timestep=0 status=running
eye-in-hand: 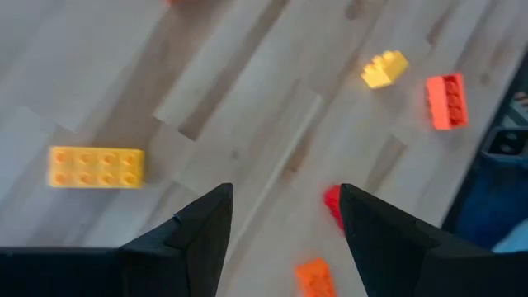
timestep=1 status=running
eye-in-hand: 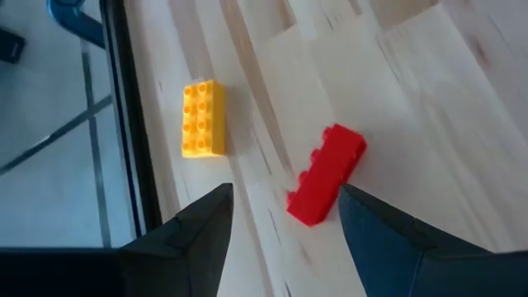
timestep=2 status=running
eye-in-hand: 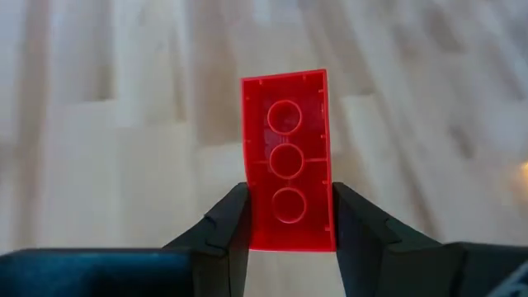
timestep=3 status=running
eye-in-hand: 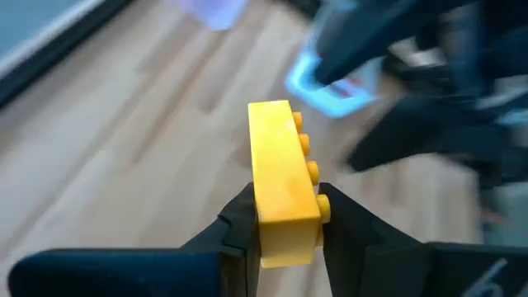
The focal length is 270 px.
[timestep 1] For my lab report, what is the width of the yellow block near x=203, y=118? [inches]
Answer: approx. 1.4 inches
